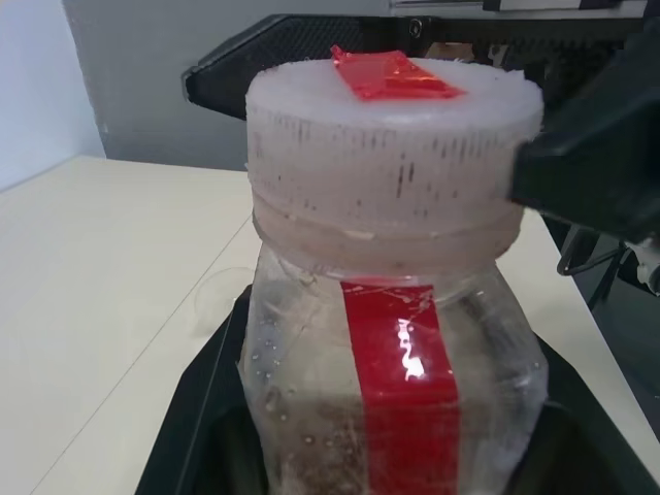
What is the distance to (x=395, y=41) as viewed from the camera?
11.0cm

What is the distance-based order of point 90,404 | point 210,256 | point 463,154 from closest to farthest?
point 463,154 < point 90,404 < point 210,256

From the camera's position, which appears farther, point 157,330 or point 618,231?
point 157,330

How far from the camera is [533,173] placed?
60 millimetres

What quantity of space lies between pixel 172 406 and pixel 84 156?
81.9 cm

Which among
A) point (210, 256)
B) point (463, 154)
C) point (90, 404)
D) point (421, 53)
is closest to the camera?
point (463, 154)

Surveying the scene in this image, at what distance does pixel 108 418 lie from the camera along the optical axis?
0.926 ft

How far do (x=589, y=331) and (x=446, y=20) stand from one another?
354mm

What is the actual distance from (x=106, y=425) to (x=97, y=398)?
27 millimetres

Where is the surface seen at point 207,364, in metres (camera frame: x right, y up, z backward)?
(-0.020, -0.019, -0.066)

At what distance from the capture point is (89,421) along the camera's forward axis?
27.9 centimetres

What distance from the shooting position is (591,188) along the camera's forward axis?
62 mm

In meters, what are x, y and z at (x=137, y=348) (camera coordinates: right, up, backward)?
(-0.160, -0.083, -0.338)

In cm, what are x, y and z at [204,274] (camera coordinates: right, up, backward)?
(-13.0, -2.7, -42.6)

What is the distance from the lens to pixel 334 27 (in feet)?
0.34

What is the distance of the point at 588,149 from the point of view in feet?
0.20

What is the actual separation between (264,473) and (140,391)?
282 mm

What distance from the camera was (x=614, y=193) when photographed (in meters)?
0.06

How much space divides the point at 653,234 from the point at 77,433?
32.9 cm

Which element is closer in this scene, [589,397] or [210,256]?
[589,397]

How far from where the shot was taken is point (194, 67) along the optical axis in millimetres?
95

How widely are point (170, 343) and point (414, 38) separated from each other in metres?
0.31

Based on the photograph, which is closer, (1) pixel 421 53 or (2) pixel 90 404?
(1) pixel 421 53
